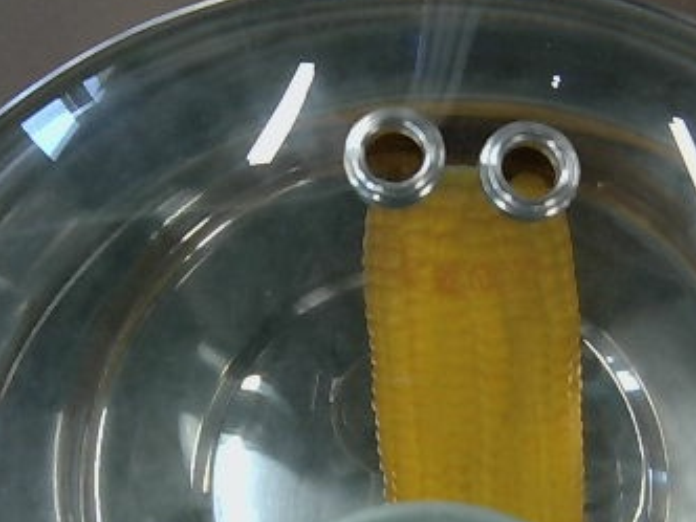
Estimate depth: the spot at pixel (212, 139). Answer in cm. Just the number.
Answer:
21
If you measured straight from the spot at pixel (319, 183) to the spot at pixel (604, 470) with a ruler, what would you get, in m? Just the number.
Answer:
0.12
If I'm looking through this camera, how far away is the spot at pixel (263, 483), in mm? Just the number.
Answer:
283
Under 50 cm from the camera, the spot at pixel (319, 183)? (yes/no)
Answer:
yes
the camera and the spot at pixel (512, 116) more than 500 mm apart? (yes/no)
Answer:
no
